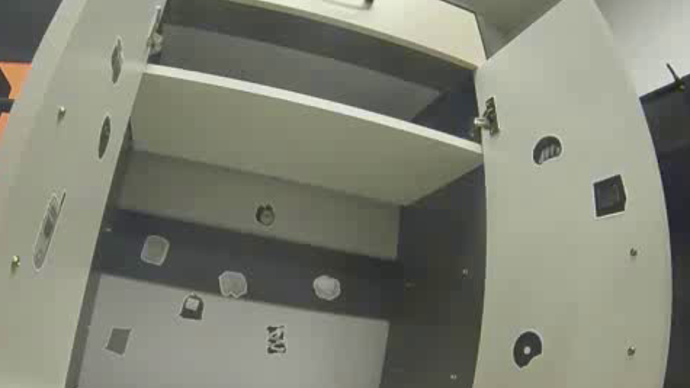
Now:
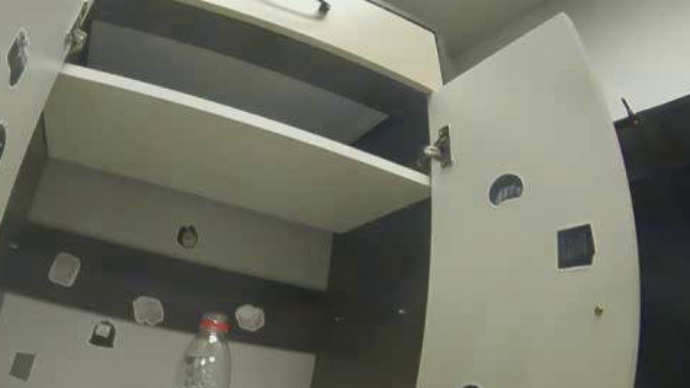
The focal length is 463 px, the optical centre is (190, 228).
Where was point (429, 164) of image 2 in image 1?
[479, 134]
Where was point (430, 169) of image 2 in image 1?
[481, 137]
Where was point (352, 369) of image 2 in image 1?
[422, 332]
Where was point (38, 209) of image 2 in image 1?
[127, 197]
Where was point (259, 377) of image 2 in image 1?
[337, 343]
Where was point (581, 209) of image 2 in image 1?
[612, 162]
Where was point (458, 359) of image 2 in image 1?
[515, 309]
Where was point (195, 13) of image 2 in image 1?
[253, 12]
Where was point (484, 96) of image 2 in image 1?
[522, 68]
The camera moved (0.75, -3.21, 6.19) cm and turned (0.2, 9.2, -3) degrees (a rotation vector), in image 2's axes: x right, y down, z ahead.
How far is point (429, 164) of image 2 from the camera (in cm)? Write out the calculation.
In image 1: (479, 134)
Lens distortion: too large to triangulate
Depth ≈ 53.5 cm
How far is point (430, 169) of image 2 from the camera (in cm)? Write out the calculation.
In image 1: (481, 137)
Lens distortion: too large to triangulate
Depth ≈ 53.5 cm
